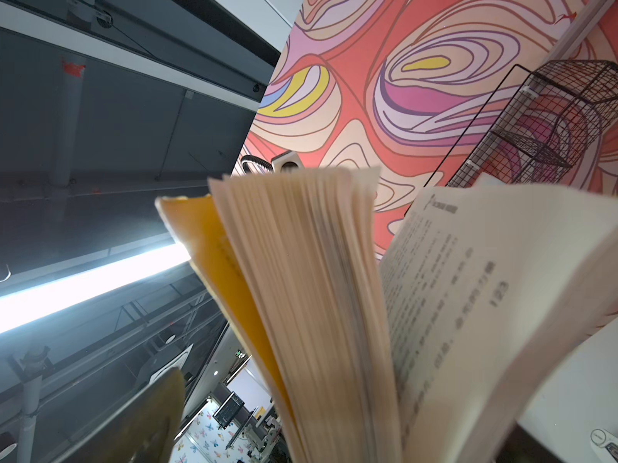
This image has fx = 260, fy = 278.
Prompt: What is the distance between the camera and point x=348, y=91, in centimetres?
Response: 68.1 cm

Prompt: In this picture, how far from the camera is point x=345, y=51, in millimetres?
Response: 668 mm

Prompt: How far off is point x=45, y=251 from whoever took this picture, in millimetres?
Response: 1676 mm

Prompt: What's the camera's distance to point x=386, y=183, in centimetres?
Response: 67.9 cm

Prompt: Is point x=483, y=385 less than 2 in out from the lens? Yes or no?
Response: no

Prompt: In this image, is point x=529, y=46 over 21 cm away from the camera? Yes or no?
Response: yes

